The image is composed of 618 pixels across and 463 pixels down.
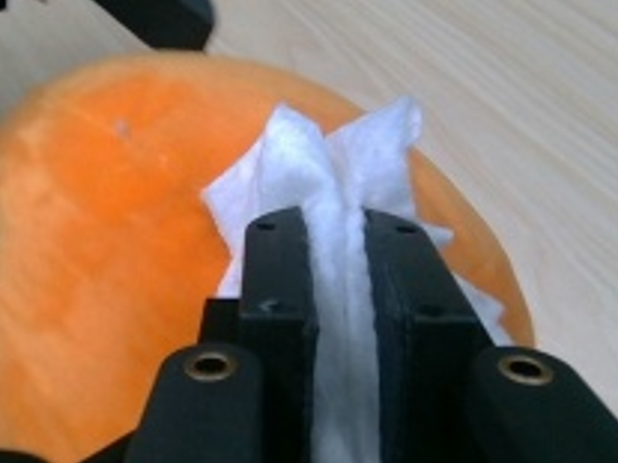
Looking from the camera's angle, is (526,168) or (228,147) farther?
(526,168)

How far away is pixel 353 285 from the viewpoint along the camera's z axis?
0.09 m

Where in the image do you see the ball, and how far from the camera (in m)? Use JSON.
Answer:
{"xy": [114, 228], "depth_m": 0.103}

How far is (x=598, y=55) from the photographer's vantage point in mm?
286

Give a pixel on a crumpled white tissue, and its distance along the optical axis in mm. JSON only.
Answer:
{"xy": [335, 165], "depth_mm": 113}

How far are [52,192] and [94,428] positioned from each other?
0.06 metres

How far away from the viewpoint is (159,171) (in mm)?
110

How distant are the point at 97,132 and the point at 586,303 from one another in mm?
165

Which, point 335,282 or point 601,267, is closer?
point 335,282

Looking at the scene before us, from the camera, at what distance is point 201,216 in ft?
0.34

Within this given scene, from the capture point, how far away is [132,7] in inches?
6.63

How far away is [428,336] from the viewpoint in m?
0.07

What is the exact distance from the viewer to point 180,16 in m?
0.16

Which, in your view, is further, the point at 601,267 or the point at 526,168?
the point at 526,168

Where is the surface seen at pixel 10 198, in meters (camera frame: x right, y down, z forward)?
(-0.062, -0.007, 0.131)

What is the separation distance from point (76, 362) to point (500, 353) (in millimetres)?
61

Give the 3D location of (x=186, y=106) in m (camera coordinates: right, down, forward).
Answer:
(-0.024, -0.025, 0.126)

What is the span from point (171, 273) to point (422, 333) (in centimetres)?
4.3

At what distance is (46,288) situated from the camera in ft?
0.40
